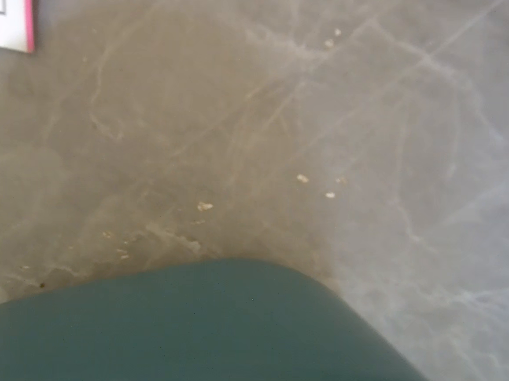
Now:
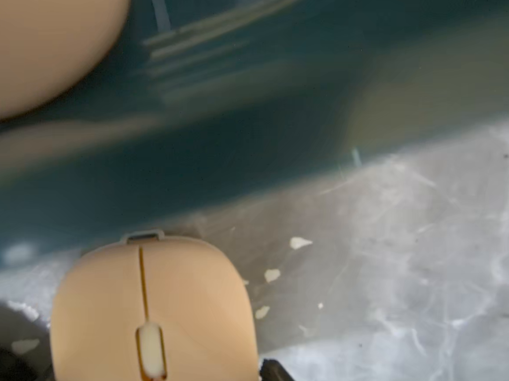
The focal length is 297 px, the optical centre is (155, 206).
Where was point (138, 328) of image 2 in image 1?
out of view
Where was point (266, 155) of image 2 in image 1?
out of view
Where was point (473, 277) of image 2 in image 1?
out of view
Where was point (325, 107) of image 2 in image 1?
out of view
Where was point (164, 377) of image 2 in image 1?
out of view
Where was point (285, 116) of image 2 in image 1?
out of view
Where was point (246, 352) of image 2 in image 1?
moved
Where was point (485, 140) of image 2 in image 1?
out of view
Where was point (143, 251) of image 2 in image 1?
out of view
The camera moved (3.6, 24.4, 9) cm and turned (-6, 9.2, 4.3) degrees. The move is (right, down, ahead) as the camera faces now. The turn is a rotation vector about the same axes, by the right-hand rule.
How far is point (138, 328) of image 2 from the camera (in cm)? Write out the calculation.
Same point in image 1: out of view, so can't triangulate
Depth by eye ≈ 7.0 cm
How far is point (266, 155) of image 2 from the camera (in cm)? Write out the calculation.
Same point in image 1: out of view, so can't triangulate
Depth by eye ≈ 8.4 cm
